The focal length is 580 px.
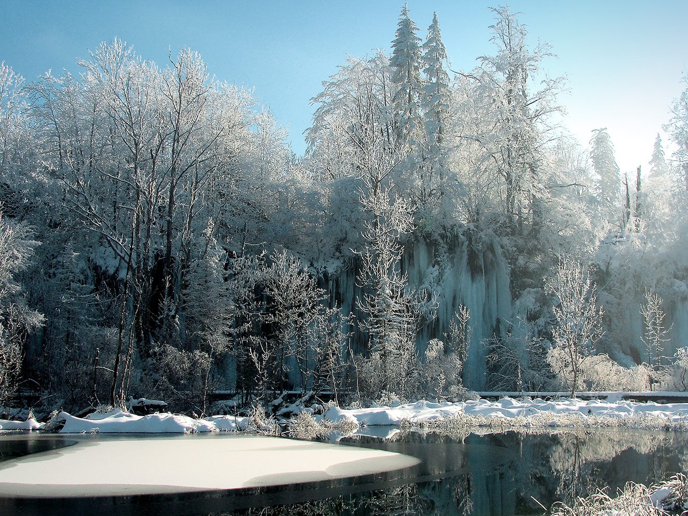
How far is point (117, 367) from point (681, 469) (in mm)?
15030

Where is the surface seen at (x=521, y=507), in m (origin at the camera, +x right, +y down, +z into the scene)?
(2.31, 3.24, 7.46)

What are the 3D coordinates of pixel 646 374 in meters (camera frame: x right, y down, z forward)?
(10.57, 4.07, 19.85)

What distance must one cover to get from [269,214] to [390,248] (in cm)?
748

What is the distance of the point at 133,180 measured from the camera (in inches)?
933

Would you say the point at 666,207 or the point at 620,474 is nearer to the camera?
the point at 620,474

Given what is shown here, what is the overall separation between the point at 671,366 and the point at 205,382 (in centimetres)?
1692

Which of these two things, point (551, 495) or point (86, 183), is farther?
point (86, 183)

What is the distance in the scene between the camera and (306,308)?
21561 millimetres

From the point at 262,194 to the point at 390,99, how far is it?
30.5 ft

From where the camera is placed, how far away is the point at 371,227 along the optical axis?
897 inches

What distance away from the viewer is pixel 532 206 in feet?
84.4

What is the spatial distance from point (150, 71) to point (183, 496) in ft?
77.4

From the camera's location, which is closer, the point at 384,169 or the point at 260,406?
the point at 260,406

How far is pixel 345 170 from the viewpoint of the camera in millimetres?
27389

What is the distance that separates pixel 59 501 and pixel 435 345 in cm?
1440

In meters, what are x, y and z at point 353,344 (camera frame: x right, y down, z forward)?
(0.40, 3.50, 23.47)

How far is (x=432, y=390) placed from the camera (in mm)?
19441

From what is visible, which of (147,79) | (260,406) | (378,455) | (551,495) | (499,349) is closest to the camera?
(551,495)

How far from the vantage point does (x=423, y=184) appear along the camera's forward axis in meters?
25.3

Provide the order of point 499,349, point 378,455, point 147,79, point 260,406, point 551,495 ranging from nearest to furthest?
point 551,495 < point 378,455 < point 260,406 < point 499,349 < point 147,79

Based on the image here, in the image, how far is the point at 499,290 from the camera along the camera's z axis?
2408 cm

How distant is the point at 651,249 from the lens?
24.5m
